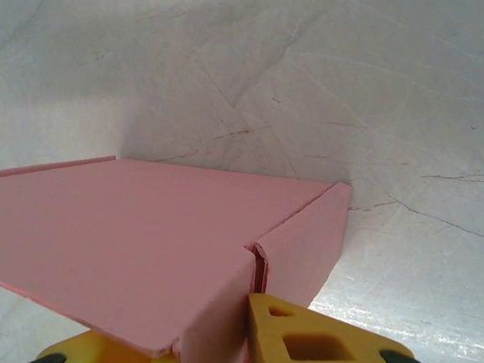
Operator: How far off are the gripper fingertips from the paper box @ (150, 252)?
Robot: The fingertips are 2.4 cm from the paper box @ (150, 252).
